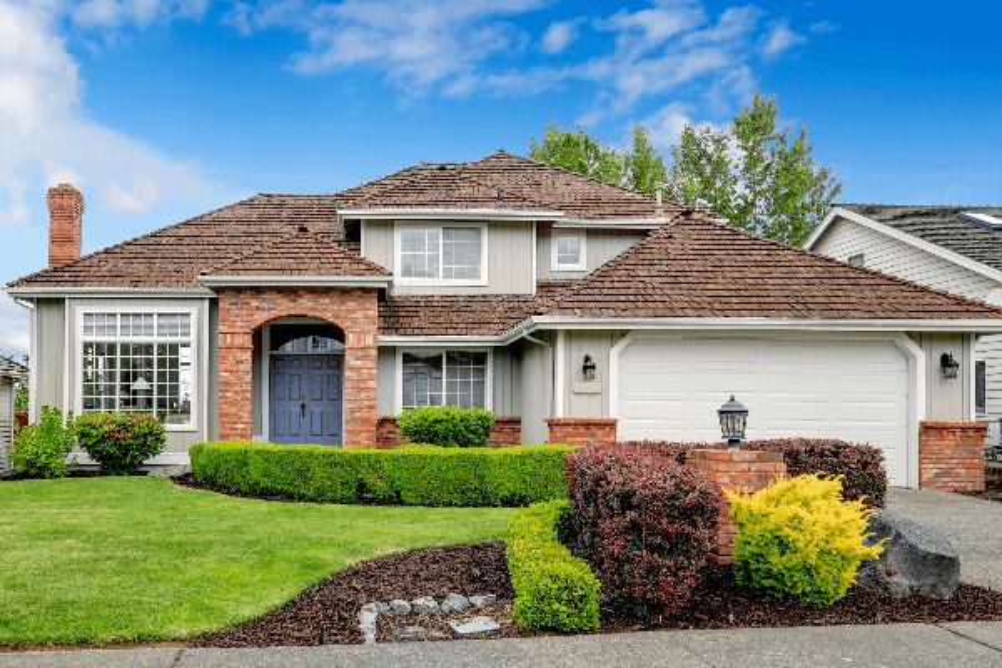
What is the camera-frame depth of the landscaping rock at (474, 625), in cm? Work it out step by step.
Edge pixels: (452, 629), (496, 622)
Physical size across the view ~ 29.7 cm
Apparent size = sqrt((496 - 452)**2 + (629 - 622)**2) = 45 px
Focal length ~ 750 px
Distance = focal length * physical size / apparent size = 750 * 29.7 / 45 = 495.0 cm
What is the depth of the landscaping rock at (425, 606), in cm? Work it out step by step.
Edge pixels: (411, 605), (439, 605)
Physical size across the view ~ 20.0 cm
Apparent size = 439 - 411 = 28 px
Distance = focal length * physical size / apparent size = 750 * 20.0 / 28 = 535.7 cm
